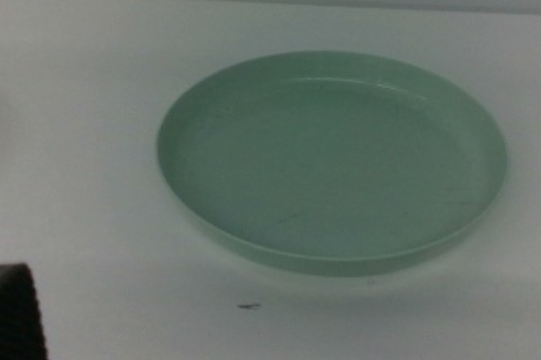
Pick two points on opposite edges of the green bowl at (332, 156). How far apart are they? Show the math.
Actual size: about 19.0 cm
Opposite edges: (160, 163), (506, 163)
Size in pixels = 506 - 160 = 346 px
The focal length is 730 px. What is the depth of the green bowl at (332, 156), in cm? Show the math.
Distance = focal length * actual size / size in pixels = 730 * 19.0 / 346 = 40.1 cm
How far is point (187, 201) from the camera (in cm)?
37.7
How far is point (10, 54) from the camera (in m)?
0.497
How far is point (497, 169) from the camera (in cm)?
40.3
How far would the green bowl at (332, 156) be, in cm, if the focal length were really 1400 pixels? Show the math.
Distance = focal length * actual size / size in pixels = 1400 * 19.0 / 346 = 76.9 cm
